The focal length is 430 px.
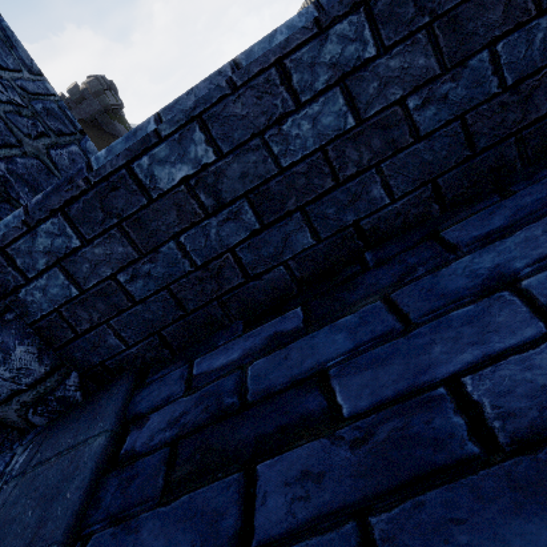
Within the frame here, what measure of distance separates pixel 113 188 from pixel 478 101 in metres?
1.59

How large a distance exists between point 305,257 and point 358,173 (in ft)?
1.46

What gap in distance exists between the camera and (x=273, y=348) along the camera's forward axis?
176cm

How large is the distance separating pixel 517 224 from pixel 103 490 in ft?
6.02

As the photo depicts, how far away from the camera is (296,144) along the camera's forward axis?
1905mm

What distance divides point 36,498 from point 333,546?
4.48 ft

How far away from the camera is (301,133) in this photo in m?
1.89

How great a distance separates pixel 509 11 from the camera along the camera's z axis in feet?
5.82

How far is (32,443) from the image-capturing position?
2127mm

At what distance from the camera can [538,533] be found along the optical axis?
0.74 m

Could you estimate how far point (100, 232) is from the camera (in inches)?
78.7

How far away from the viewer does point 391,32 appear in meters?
1.78

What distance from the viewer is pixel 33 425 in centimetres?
227

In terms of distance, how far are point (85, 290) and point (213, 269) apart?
658 mm

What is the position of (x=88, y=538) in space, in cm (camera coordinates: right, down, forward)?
(-62, 88, 131)

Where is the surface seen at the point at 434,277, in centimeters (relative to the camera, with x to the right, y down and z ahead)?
(59, 2, 162)

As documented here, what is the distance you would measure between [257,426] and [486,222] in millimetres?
1197

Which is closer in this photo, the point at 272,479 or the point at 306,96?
the point at 272,479

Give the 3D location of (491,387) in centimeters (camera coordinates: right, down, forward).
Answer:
(54, 29, 107)

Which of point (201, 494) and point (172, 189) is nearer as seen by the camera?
point (201, 494)

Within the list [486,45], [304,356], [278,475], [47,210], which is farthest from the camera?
[47,210]

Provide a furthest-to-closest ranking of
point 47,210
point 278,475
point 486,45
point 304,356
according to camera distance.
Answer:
point 47,210 > point 486,45 > point 304,356 > point 278,475

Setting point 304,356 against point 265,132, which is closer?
point 304,356
